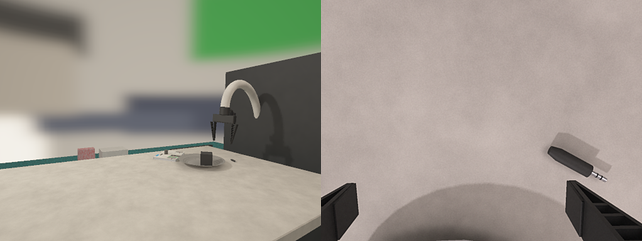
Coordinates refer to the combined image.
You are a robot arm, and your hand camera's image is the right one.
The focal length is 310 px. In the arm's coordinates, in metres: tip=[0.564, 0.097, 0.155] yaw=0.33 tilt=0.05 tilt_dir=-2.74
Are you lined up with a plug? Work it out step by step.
Plug: at (574, 162)
Going straight down, the gripper lands at: (474, 144)
Error right in the image: about 0.070 m
Error up in the image: about -0.009 m
Image right, in the arm's axes = (cos(yaw), sin(yaw)) = (cos(0.33), sin(0.33)) = (0.946, 0.324)
Image up, in the arm's axes = (-sin(yaw), cos(yaw)) = (-0.324, 0.946)
Move = error right * image right + error up * image up = 0.070 * (0.946, 0.324) + (-0.009) * (-0.324, 0.946) = (0.069, 0.014) m
Target = tip + move = (0.564, 0.097) + (0.069, 0.014) = (0.633, 0.111) m
Length of the move = sqrt(0.069^2 + 0.014^2) = 0.070 m
Lined up (within 0.02 m)? 0.070 >= 0.02, so no
